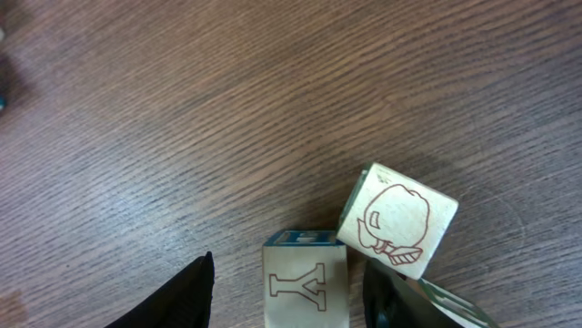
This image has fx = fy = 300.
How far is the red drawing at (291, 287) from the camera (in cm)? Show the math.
Real span ≈ 1.7 cm
Edges: (269, 287), (319, 287)
Span in the image = 319 − 269 = 50 px
Distance from the camera = focal length × real span / span in the image = 300 × 1.7 / 50 = 10.2 cm
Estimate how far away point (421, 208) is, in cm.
9.5
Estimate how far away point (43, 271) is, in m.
0.15
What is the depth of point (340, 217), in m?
0.12
